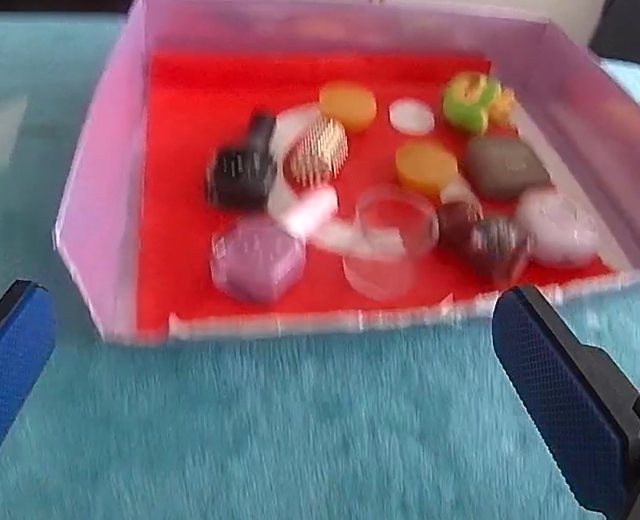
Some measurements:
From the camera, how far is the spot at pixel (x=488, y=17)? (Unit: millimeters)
About 356mm
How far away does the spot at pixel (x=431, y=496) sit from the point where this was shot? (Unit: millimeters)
About 196mm
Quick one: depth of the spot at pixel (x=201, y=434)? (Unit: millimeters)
About 201mm
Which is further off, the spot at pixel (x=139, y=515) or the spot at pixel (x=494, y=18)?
The spot at pixel (x=494, y=18)
